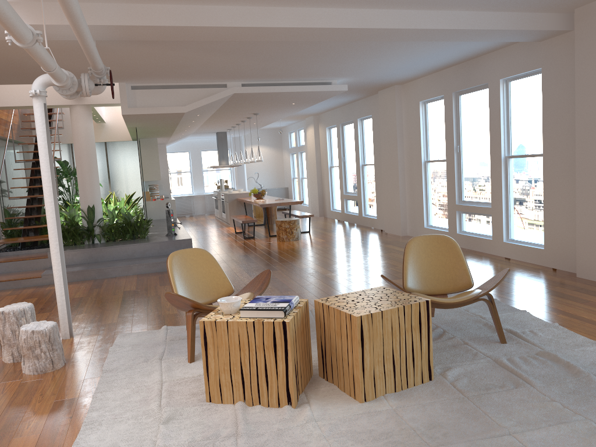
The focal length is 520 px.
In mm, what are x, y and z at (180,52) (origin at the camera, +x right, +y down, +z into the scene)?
(-1286, -1873, 5659)

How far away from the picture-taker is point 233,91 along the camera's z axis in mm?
7639

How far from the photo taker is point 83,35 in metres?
3.56

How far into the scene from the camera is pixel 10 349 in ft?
13.3

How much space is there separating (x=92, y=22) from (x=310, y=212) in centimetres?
1122

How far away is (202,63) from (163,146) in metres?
8.60

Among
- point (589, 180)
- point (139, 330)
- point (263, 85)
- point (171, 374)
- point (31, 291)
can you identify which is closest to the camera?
point (171, 374)

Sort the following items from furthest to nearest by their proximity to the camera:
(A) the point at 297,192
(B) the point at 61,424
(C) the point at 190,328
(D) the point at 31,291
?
1. (A) the point at 297,192
2. (D) the point at 31,291
3. (C) the point at 190,328
4. (B) the point at 61,424

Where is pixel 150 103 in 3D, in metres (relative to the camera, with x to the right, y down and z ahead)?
(-2.13, -1.73, 7.45)

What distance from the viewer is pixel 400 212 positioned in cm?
942

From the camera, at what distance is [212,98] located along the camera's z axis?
7.56m

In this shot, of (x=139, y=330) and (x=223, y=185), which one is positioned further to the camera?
(x=223, y=185)

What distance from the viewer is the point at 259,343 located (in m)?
2.95

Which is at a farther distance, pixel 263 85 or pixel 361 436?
pixel 263 85

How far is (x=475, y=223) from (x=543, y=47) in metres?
2.63

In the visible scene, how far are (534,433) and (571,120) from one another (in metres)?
4.20

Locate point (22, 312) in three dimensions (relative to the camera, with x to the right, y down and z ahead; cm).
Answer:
(-217, 70, 407)

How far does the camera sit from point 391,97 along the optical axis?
9.33m

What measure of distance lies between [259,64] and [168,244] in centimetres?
318

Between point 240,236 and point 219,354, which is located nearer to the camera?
point 219,354

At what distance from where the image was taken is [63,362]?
12.9ft

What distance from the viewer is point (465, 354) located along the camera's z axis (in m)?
3.61

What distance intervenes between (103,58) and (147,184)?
901 centimetres
